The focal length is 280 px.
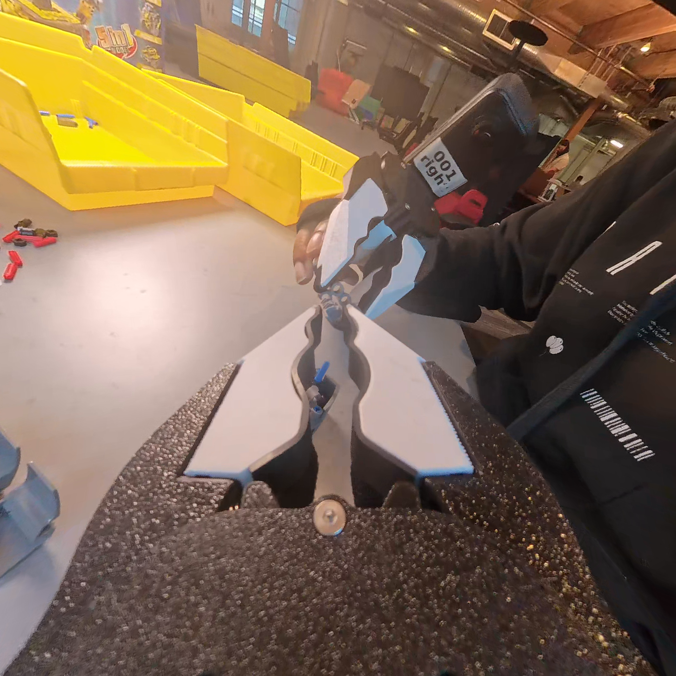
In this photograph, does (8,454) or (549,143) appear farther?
(549,143)

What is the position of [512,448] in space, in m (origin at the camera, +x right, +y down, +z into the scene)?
(0.043, 0.027, 0.069)

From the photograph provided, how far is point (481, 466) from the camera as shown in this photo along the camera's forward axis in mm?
65

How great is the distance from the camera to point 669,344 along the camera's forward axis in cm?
16.8

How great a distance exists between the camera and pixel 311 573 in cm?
4.5

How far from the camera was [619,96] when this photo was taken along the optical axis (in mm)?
4604

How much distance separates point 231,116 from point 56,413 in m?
0.631

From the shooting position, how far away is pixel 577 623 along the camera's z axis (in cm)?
4.1

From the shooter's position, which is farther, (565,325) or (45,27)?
(45,27)

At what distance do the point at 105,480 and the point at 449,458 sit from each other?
0.173m

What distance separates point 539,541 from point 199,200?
1.605 ft

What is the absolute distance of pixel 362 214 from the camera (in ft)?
0.595

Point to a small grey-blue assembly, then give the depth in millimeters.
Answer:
[333,305], 148 millimeters

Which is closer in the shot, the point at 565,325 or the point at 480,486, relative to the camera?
the point at 480,486

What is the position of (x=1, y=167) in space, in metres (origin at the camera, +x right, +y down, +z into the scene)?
(-0.355, -0.181, 0.299)

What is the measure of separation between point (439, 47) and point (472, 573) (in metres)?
6.395

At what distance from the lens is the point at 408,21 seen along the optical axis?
13.715ft

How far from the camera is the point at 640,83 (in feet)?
14.631
